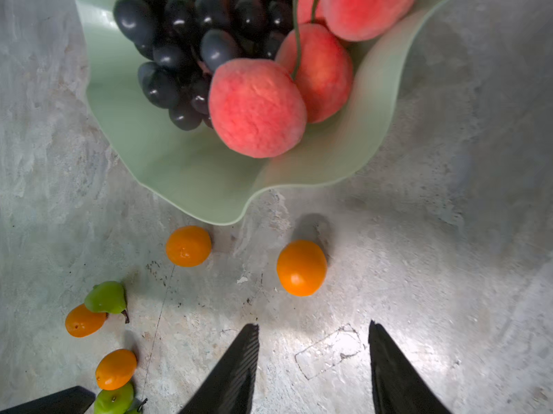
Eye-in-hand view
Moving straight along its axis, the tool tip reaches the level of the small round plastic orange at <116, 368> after 3.0 inches.
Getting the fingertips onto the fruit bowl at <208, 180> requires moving 2.3 inches left, 1.5 inches up and 2.6 inches forward.
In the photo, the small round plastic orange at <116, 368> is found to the left of the gripper.
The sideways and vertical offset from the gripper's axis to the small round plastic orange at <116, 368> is 7.4 inches left and 5.8 inches down.
